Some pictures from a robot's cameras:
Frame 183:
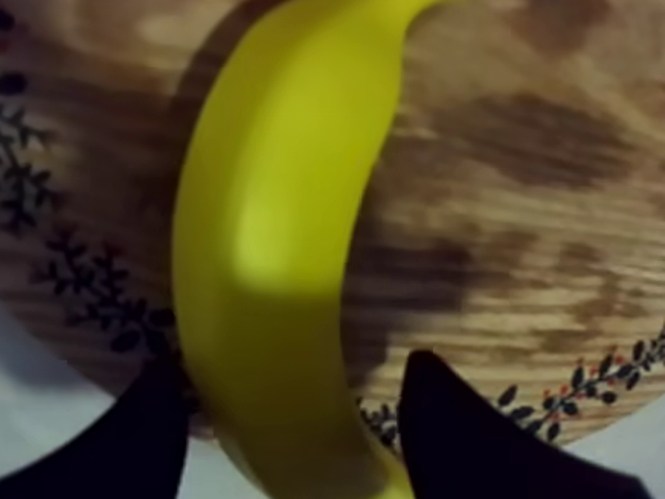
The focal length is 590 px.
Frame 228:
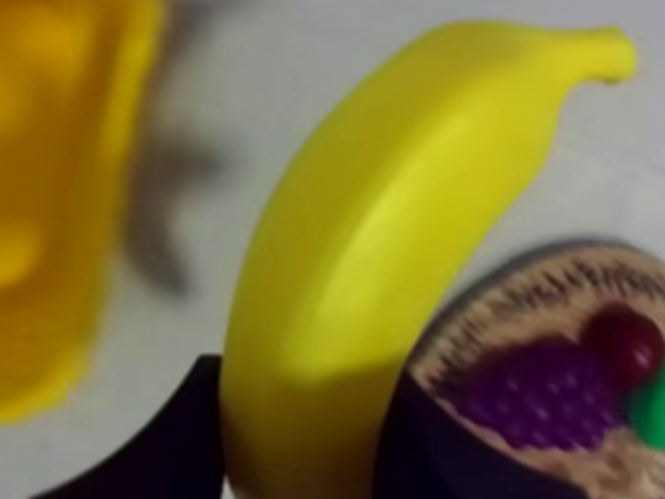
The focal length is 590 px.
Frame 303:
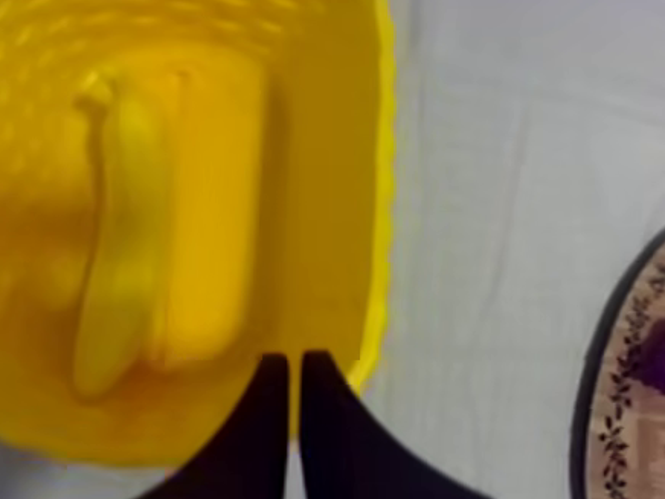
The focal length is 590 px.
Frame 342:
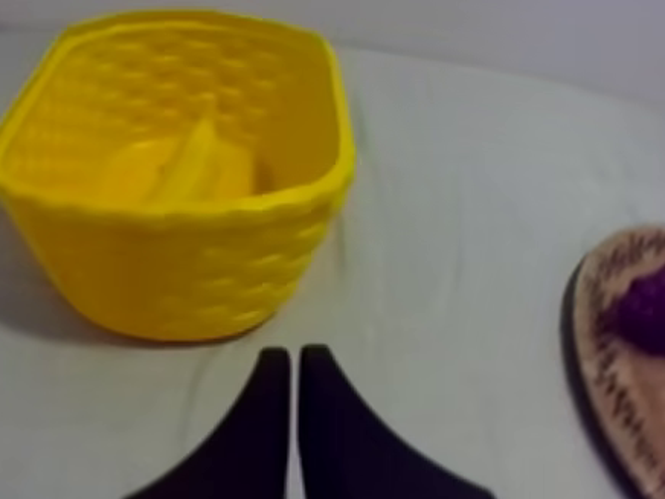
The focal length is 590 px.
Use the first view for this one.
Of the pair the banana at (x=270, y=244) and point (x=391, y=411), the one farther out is point (x=391, y=411).
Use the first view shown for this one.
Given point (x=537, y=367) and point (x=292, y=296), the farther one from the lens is point (x=537, y=367).
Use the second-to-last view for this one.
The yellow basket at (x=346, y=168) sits 25.0 cm from the camera.
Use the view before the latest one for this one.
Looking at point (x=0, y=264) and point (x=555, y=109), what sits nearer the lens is point (x=0, y=264).
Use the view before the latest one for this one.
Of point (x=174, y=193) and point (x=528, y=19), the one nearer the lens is point (x=174, y=193).
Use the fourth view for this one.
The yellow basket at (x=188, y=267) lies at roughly 28.2 cm from the camera.
